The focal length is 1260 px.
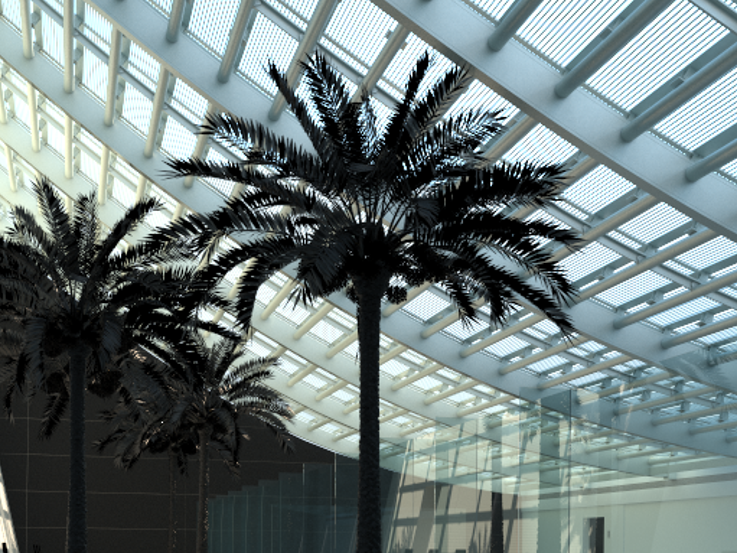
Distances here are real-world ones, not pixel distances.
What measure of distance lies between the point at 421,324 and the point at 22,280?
1015 centimetres

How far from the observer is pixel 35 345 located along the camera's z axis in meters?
18.4

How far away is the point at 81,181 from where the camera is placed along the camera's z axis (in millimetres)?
32525

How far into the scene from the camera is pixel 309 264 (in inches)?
524

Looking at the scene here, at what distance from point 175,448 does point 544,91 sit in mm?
27414

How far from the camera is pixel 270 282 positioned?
3010 centimetres

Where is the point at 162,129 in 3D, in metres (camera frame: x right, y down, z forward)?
(-4.00, -2.77, 26.05)

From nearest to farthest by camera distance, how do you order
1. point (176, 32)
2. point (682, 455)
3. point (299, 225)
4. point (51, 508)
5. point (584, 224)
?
point (682, 455)
point (299, 225)
point (584, 224)
point (176, 32)
point (51, 508)

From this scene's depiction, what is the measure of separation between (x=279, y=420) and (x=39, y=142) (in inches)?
366

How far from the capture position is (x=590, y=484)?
11165 mm

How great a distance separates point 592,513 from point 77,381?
1084cm

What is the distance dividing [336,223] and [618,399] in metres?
4.29

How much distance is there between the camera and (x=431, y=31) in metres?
15.4

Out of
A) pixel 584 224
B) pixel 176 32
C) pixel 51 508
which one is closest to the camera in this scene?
pixel 584 224

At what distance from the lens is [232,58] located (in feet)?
65.9

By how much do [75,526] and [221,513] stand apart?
17.0 m

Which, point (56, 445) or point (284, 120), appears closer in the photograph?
point (284, 120)

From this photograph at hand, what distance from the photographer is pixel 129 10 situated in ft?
68.7

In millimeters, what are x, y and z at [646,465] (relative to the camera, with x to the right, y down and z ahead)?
(2270, 1513, 10082)

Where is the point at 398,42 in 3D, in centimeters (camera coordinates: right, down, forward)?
(40, -284, 1661)

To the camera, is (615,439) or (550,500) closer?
(615,439)

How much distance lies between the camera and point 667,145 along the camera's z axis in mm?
15908

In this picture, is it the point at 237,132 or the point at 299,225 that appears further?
the point at 299,225
